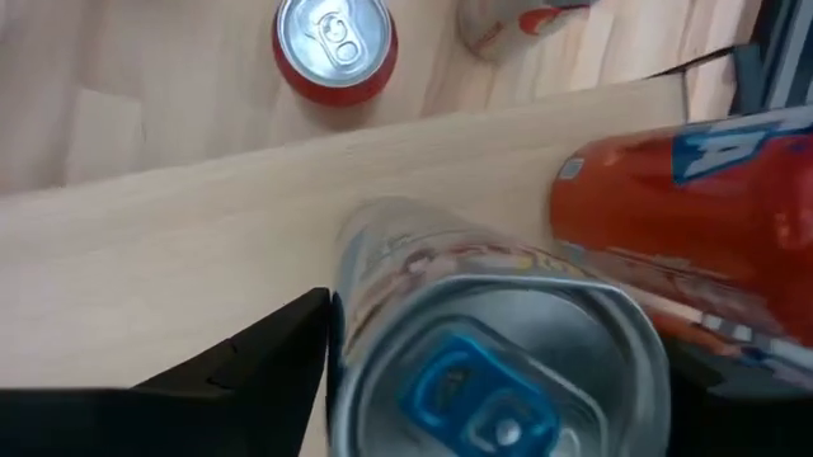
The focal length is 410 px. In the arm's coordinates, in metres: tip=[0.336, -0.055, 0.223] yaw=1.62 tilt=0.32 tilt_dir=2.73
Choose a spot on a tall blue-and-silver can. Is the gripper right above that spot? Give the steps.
Tall blue-and-silver can: at (489, 349)
Going straight down, the gripper lands at: (442, 300)
Error right in the picture ≈ -0.005 m (measured in the arm's xy plane; from this camera angle, the point appears right of the landing spot)
Error up in the picture ≈ 0.004 m
Picture right, in the arm's axes = (cos(yaw), sin(yaw)) = (cos(1.62), sin(1.62)) = (-0.049, 0.999)
Picture up, in the arm's axes = (-sin(yaw), cos(yaw)) = (-0.999, -0.049)
Move = error right × picture right + error up × picture up = -0.005 × (-0.049, 0.999) + 0.004 × (-0.999, -0.049) = (-0.004, -0.005) m
Target = tip + move = (0.336, -0.055) + (-0.004, -0.005) = (0.332, -0.060) m
Length of the move = √((-0.004)² + (-0.005)²) = 0.006 m
Lined up (within 0.02 m)? 0.006 < 0.02, so yes
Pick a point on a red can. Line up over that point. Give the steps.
Red can: at (686, 191)
Going straight down, the gripper lands at: (442, 300)
Error right in the picture ≈ 0.071 m
Error up in the picture ≈ 0.030 m
Picture right, in the arm's axes = (cos(yaw), sin(yaw)) = (cos(1.62), sin(1.62)) = (-0.049, 0.999)
Picture up, in the arm's axes = (-sin(yaw), cos(yaw)) = (-0.999, -0.049)
Move = error right × picture right + error up × picture up = 0.071 × (-0.049, 0.999) + 0.030 × (-0.999, -0.049) = (-0.033, 0.069) m
Target = tip + move = (0.336, -0.055) + (-0.033, 0.069) = (0.303, 0.014) m
Length of the move = √((-0.033)² + 0.069²) = 0.076 m
Lined up already (within 0.02 m)? 0.076 ≥ 0.02, so no
